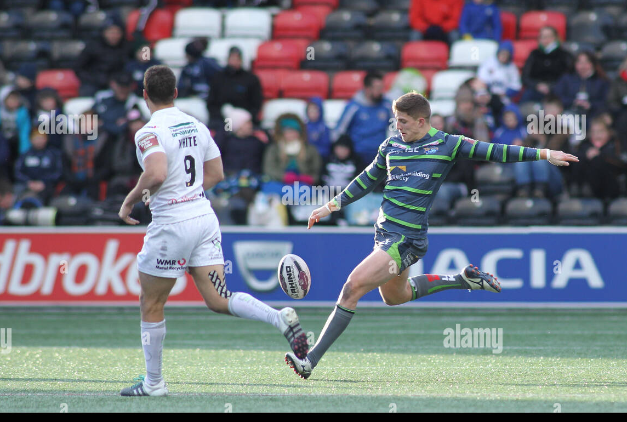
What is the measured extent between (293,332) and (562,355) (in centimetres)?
333

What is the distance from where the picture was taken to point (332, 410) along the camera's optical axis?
6093 millimetres

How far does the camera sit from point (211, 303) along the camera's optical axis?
22.4 ft

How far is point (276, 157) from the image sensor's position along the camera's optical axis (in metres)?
14.4

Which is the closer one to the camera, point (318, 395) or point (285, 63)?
point (318, 395)

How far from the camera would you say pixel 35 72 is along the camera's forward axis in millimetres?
17187

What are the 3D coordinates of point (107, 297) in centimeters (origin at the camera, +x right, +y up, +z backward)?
(-265, -111, -1308)

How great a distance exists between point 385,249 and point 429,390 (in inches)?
45.7

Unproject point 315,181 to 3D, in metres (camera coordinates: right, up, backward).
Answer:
(0.03, 0.42, -14.26)

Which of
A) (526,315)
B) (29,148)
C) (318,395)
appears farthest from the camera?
(29,148)

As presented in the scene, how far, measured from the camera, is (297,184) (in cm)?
1374

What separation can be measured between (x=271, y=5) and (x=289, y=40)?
0.97m

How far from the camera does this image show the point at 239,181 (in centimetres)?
1432

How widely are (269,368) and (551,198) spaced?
692cm

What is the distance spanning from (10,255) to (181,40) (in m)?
5.61

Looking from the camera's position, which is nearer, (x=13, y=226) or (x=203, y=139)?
(x=203, y=139)

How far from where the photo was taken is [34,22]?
18.5 m

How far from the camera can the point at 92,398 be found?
6660mm

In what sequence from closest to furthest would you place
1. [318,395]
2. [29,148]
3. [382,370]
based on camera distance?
[318,395], [382,370], [29,148]

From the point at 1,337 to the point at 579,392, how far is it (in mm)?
6328

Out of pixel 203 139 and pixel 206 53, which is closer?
pixel 203 139

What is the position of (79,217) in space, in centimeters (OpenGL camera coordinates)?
(-328, -9, -1427)

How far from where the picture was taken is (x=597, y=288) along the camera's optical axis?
41.7 ft
